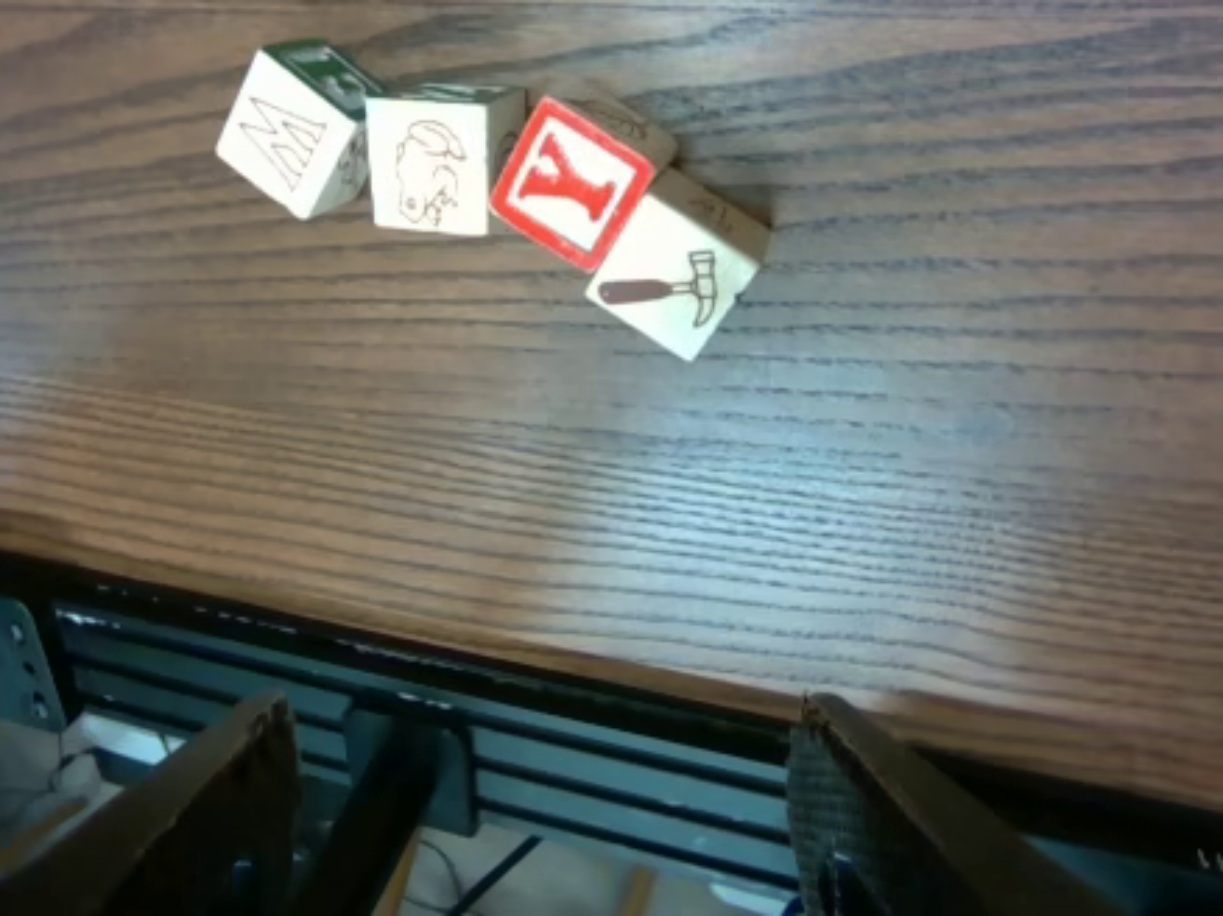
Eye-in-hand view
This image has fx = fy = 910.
[INFO] the hammer block at (679, 269) grasp width: 2.9 centimeters
[INFO] camera range to the hammer block at (679, 269): 20.4 centimeters
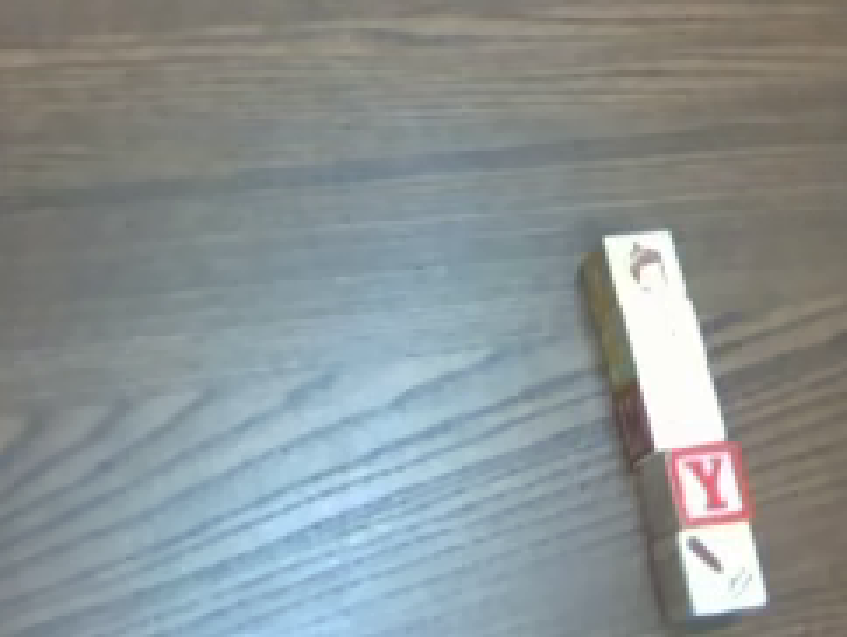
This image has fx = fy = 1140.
[INFO] the pale block at (708, 568) grasp width: 4.0 centimeters
[INFO] camera range to the pale block at (708, 568): 41.9 centimeters
